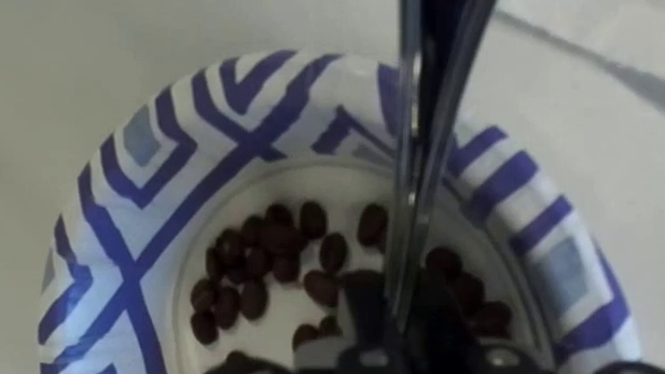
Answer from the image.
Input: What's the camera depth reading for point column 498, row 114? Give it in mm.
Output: That's 186 mm.
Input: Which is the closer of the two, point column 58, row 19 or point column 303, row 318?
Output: Closer: point column 303, row 318
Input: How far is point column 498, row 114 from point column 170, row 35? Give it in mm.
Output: My estimate is 94 mm.
